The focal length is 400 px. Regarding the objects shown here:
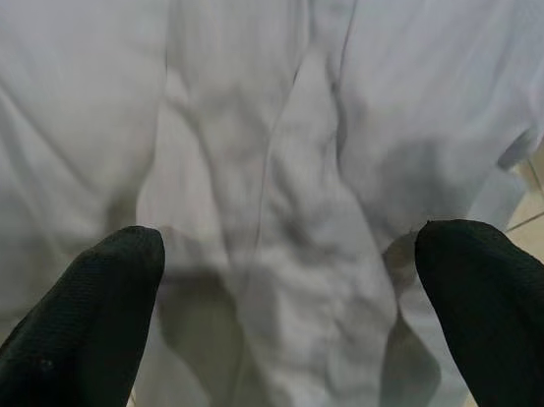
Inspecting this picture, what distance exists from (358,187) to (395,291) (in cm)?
3.0

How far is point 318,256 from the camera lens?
0.111 metres

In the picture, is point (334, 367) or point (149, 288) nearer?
point (149, 288)

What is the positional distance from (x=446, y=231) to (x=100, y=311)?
2.78 inches

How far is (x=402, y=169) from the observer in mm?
106

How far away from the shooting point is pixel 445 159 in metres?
0.100

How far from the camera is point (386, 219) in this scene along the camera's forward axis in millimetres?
99

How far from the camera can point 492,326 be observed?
72 mm

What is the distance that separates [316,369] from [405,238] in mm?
43

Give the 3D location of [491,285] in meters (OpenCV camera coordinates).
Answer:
(0.041, 0.015, 0.073)

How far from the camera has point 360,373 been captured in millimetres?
109

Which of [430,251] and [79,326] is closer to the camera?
[79,326]

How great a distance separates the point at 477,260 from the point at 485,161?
0.035 m

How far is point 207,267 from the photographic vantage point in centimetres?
10.6

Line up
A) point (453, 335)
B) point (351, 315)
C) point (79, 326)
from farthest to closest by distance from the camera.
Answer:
point (351, 315)
point (453, 335)
point (79, 326)

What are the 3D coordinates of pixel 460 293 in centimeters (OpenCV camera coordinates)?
(4.0, 1.9, 8.3)

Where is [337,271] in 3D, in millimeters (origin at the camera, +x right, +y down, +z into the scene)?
(18, 19, 110)

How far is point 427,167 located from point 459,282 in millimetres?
31

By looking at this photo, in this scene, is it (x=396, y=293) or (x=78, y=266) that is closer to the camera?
(x=78, y=266)

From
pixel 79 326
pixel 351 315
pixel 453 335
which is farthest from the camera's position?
pixel 351 315

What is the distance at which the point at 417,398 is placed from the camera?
10.9 centimetres

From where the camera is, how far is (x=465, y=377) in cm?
8.0
